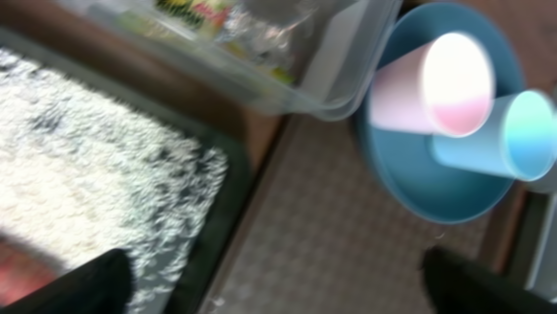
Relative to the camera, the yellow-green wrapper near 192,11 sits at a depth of 23.2 centimetres.
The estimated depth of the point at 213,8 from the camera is 23.7 centimetres.
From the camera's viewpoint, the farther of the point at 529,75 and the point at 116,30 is the point at 529,75.
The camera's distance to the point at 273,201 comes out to 27.0 centimetres.
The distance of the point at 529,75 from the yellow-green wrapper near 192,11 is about 42.8 centimetres.
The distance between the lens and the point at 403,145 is 31.9 centimetres.
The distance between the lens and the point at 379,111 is 28.2 centimetres.
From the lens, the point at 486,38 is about 31.7 centimetres away.
